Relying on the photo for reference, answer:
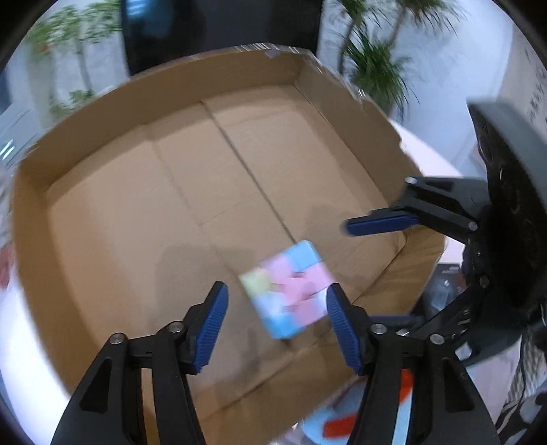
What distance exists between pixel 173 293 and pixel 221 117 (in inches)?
8.64

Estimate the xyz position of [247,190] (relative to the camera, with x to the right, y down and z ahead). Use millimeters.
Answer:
(-28, -35, 229)

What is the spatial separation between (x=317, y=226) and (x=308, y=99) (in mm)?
225

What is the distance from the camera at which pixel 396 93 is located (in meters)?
1.053

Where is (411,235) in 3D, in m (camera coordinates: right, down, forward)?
(0.199, 0.017, 0.257)

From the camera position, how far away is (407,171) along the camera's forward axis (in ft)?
0.791

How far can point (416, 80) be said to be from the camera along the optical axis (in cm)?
102.9

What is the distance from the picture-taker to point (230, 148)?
239 millimetres

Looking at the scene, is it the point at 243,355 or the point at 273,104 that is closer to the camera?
the point at 243,355

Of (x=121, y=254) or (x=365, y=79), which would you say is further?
(x=365, y=79)

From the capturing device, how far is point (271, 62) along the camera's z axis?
248 millimetres

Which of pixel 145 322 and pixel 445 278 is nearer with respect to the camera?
pixel 145 322

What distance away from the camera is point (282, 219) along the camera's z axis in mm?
230

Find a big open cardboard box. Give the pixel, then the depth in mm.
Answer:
(113,113), 164 mm

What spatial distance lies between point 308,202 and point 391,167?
0.138m

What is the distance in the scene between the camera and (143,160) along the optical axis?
204mm

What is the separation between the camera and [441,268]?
0.211 metres

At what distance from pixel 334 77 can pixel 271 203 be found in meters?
0.224

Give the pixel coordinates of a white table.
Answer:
(20, 342)
